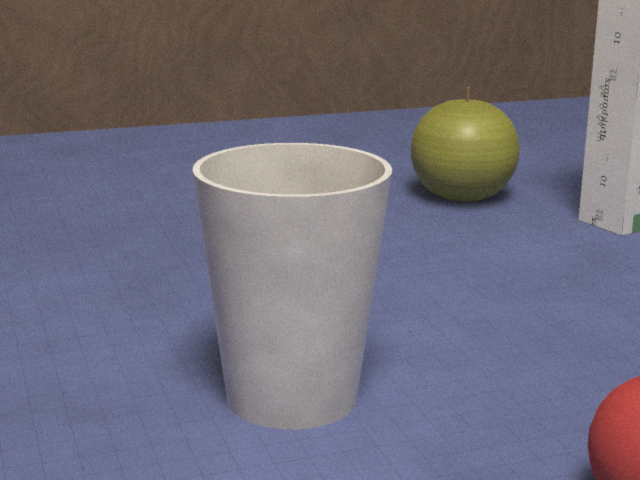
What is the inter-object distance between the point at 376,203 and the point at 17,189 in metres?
0.454

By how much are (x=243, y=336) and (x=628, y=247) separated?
347 mm

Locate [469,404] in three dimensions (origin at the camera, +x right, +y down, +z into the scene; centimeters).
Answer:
(7.1, 7.8, 52.5)

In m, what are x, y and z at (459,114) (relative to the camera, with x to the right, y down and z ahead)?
(0.100, -0.090, 0.796)

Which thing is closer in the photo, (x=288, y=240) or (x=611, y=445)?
(x=611, y=445)

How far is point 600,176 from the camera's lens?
764mm

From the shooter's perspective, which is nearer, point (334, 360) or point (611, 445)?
point (611, 445)

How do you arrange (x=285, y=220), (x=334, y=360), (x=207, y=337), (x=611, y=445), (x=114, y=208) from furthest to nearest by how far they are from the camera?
(x=114, y=208) → (x=207, y=337) → (x=334, y=360) → (x=285, y=220) → (x=611, y=445)

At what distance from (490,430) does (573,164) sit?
1.560 ft

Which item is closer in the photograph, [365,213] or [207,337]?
[365,213]

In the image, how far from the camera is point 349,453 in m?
0.481

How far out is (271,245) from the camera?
46.1 centimetres

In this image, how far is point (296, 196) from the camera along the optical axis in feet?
1.478

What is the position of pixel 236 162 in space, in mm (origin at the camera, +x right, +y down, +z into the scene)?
(-39, -36, 522)

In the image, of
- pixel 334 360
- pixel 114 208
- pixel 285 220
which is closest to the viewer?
pixel 285 220

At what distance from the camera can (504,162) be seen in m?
0.797

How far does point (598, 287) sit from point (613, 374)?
0.393 ft

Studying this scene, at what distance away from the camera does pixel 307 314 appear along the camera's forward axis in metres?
0.475

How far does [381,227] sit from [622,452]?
14.2 centimetres

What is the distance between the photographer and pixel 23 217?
0.783 m

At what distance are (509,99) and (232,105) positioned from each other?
0.983 ft

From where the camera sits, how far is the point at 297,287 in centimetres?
46.9

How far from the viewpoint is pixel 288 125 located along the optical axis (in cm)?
105.4
